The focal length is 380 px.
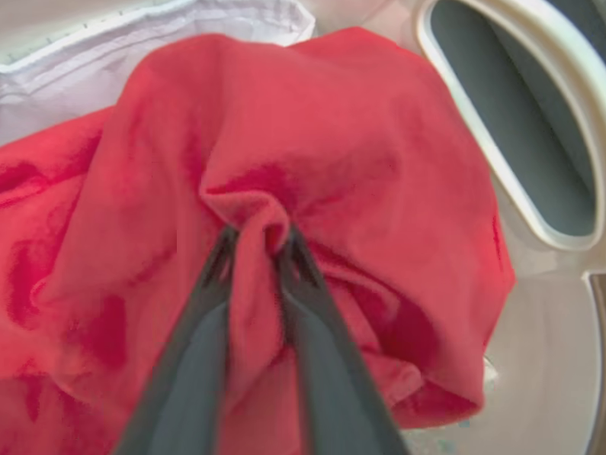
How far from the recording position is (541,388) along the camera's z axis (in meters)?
0.153

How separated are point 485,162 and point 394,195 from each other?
0.043m

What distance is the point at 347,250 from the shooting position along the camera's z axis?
4.06 inches

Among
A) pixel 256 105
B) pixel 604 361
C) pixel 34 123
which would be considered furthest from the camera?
pixel 604 361

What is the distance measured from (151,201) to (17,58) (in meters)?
0.064

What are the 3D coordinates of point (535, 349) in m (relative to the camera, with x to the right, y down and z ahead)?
(0.091, 0.048, 0.159)

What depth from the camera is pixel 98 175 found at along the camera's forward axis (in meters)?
0.103

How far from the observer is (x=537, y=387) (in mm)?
155

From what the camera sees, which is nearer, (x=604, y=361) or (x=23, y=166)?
(x=23, y=166)

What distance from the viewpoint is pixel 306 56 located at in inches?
4.51

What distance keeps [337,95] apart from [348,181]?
0.024m

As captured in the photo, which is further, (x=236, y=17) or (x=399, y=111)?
(x=236, y=17)

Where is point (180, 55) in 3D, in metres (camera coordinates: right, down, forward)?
(-0.036, -0.051, 0.103)

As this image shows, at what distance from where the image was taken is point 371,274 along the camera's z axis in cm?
10.5

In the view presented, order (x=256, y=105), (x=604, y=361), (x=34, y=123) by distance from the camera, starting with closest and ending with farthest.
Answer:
(x=256, y=105) → (x=34, y=123) → (x=604, y=361)

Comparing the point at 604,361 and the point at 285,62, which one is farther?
the point at 604,361

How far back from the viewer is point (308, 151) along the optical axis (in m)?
0.096

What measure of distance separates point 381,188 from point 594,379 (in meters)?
0.107

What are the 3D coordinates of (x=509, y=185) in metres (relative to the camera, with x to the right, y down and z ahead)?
(0.074, -0.015, 0.143)

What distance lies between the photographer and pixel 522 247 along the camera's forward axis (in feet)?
0.498

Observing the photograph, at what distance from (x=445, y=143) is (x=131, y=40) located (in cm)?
11.2

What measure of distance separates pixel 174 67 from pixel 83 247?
6.0 cm

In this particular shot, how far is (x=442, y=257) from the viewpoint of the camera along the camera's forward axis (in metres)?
0.114
